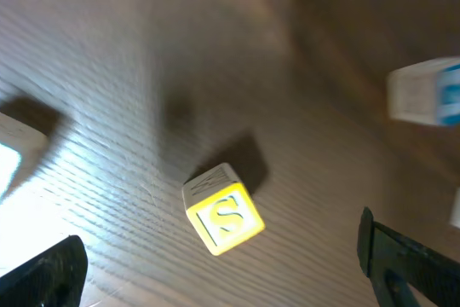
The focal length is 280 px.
Question: L/R offset to the cube at (223,216) from the tips? Tell me briefly.
Answer: My estimate is 0.3 cm right.

Question: i need the depth for the cube at (223,216)
Tell me briefly.
Answer: Its depth is about 13.0 cm.

